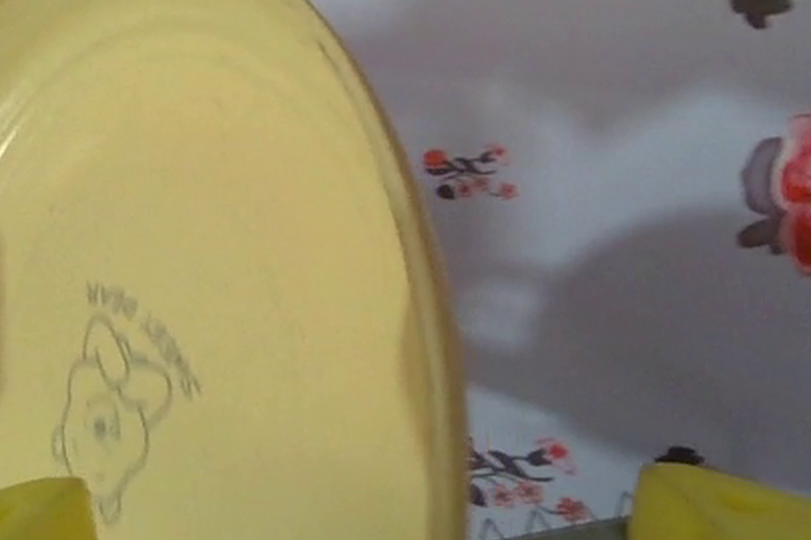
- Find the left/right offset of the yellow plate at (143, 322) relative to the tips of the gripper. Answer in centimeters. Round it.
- Left by 4 cm.
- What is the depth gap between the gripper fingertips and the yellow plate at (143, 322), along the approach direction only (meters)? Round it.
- 0.07 m.
